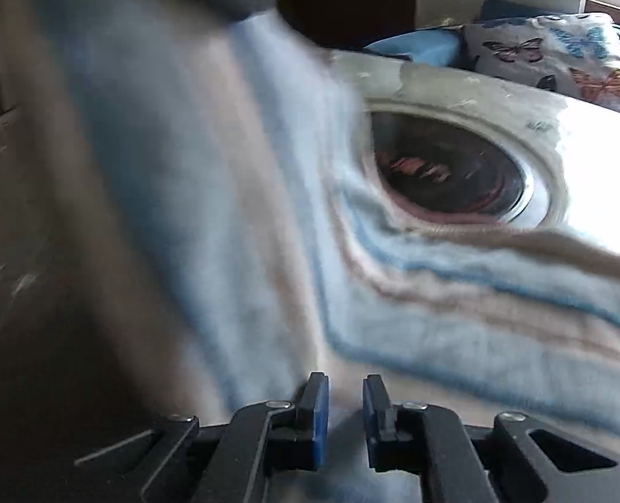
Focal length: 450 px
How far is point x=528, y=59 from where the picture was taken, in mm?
approx. 1307 mm
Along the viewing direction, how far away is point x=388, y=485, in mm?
approx. 126 mm
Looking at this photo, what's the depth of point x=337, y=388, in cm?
approx. 17.1 cm
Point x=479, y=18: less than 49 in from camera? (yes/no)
no
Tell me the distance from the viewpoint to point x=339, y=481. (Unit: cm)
approx. 12.8 cm
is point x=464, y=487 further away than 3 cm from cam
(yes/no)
yes
